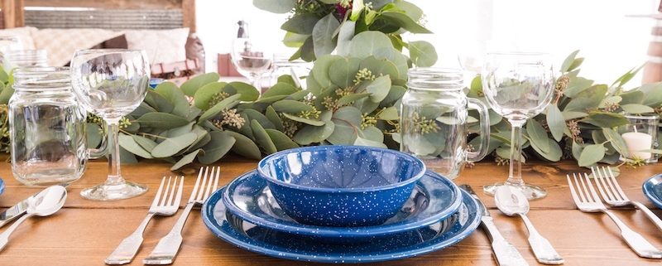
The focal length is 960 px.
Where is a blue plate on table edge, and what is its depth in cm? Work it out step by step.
Location: (338, 252)
Edges: (206, 224), (472, 232)
Span in pixels = sqrt((472 - 206)^2 + (232 - 224)^2) = 266 px
Actual span ≈ 24.1 cm
Distance = focal length * actual span / span in pixels = 960 * 24.1 / 266 = 87.0 cm
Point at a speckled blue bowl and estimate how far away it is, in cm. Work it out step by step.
Location: (340, 184)
Edges: (261, 176), (414, 184)
Span in pixels = sqrt((414 - 261)^2 + (184 - 176)^2) = 153 px
Actual span ≈ 15.0 cm
Distance = focal length * actual span / span in pixels = 960 * 15.0 / 153 = 94.1 cm
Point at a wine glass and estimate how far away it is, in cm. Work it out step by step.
Location: (111, 103)
Edges: (109, 49), (114, 198)
Span in pixels = sqrt((114 - 109)^2 + (198 - 49)^2) = 149 px
Actual span ≈ 16.2 cm
Distance = focal length * actual span / span in pixels = 960 * 16.2 / 149 = 104.4 cm
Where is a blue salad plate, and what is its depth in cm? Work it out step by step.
Location: (410, 215)
Edges: (226, 207), (456, 209)
Span in pixels = sqrt((456 - 226)^2 + (209 - 207)^2) = 230 px
Actual span ≈ 21.8 cm
Distance = focal length * actual span / span in pixels = 960 * 21.8 / 230 = 91.0 cm
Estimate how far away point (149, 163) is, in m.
1.243
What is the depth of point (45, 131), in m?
1.150
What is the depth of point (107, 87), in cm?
104.0
